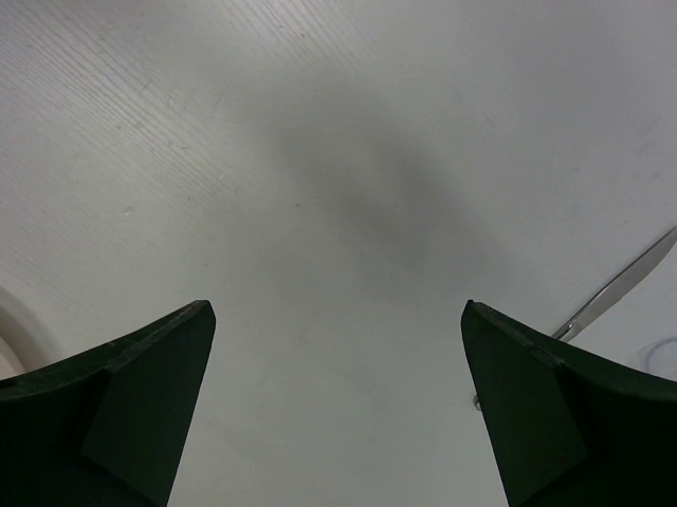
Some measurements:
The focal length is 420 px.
(1) I need the distance between the fingertips and the silver knife seen at (x=638, y=269). Round it.
Solution: 25 cm
